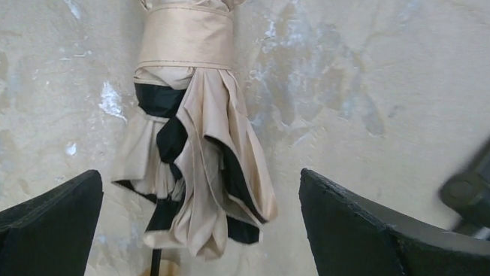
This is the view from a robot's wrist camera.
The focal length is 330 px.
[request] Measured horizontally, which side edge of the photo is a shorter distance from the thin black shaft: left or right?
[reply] left
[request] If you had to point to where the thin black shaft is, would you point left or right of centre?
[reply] left
